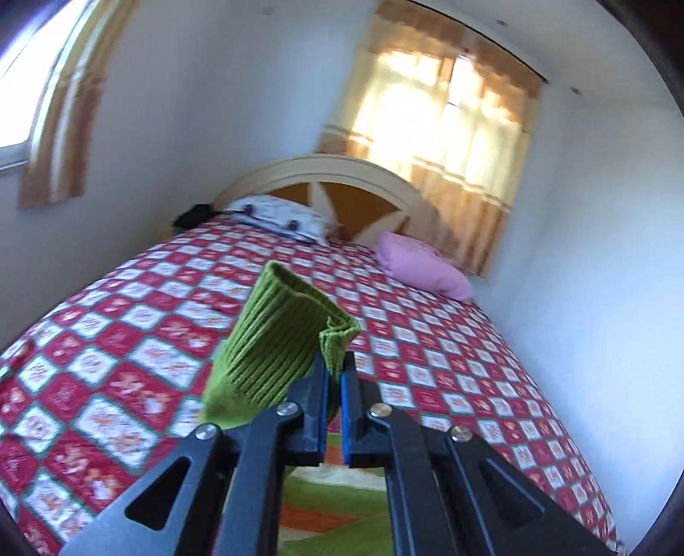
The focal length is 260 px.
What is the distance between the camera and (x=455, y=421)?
506 millimetres

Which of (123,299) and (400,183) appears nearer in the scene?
(123,299)

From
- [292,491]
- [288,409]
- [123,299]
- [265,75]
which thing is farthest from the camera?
[265,75]

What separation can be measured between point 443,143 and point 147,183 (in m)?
2.043

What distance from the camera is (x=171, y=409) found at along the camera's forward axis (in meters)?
0.336

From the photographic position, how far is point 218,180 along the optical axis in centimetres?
164.3

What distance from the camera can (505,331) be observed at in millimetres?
2012

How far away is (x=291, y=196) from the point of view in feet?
5.392

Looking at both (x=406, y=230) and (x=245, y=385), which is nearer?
(x=245, y=385)

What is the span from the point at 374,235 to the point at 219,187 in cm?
117.1

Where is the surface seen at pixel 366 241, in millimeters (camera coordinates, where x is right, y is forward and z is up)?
(223, 1755, 341)

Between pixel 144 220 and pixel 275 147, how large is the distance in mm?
1077

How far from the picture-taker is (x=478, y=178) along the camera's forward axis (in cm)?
151.1

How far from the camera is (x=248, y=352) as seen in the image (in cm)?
11.4

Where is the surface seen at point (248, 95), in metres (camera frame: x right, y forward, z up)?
(-0.614, 1.412, 1.406)

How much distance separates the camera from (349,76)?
1.310m

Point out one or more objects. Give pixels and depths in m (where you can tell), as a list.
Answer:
- headboard (342,188): 1.615 m
- ribbed cuff (278,334): 0.111 m
- curtained window (445,128)

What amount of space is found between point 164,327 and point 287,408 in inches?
21.60
